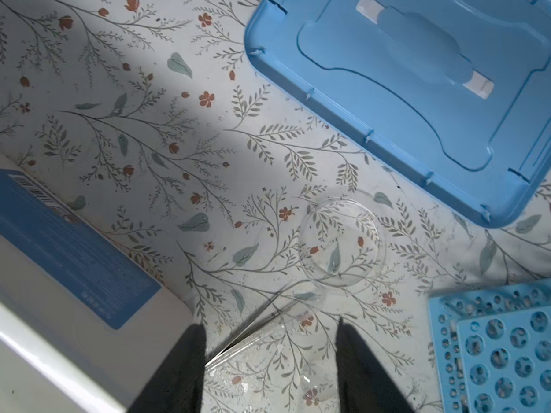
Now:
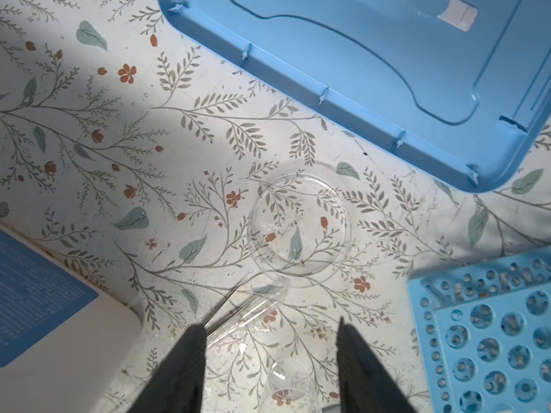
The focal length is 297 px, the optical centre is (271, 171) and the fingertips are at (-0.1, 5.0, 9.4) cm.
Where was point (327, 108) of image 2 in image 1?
[371, 146]
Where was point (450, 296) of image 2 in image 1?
[464, 314]
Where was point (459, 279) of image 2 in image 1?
[471, 301]
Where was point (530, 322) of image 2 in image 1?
[532, 337]
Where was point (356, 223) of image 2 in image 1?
[387, 245]
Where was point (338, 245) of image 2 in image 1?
[371, 263]
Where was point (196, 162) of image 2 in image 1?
[256, 179]
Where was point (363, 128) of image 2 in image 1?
[399, 165]
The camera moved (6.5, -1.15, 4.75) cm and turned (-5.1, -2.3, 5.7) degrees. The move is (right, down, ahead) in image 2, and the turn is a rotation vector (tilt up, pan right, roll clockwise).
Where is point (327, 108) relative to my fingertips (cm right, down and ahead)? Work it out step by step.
Same point in image 1: (371, 146)
Lens distortion: small
Without the rotation = (371, 146) rotated by (5.1, 2.3, -5.7) degrees = (381, 108)
Disparity in x = 381 - 327 = 54 px
Pixels from centre = 381 - 271 = 110 px
Depth = (focal length * move right - pixels from centre * move ahead) / disparity = (297 * 6.5 - 110 * 4.75) / 54 = (1930.5 - 522.5) / 54 = 1408 / 54 = 26.1 cm
Right of the camera ≈ 4.9 cm
Down from the camera ≈ -5.1 cm
From the fingertips = (right, down, depth) - fingertips = (4.9, -5.1, 26.1) - (-0.1, 5.0, 9.4) = (5.0, -10.1, 16.7) cm
Would closing now pinch that exact spot? no
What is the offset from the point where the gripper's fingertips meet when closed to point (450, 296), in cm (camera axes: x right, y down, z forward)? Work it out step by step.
Same point in image 1: (464, 314)
Lens distortion: small
Without the rotation = (464, 314) rotated by (5.1, 2.3, -5.7) degrees = (486, 266)
Disparity in x = 486 - 450 = 36 px
Pixels from centre = 486 - 271 = 215 px
Depth = (focal length * move right - pixels from centre * move ahead) / disparity = (297 * 6.5 - 215 * 4.75) / 36 = (1930.5 - 1021.25) / 36 = 909.25 / 36 = 25.3 cm
Right of the camera ≈ 15.3 cm
Down from the camera ≈ 10.0 cm
From the fingertips = (right, down, depth) - fingertips = (15.3, 10.0, 25.3) - (-0.1, 5.0, 9.4) = (15.4, 5.0, 15.9) cm
Would closing now pinch that exact spot? no
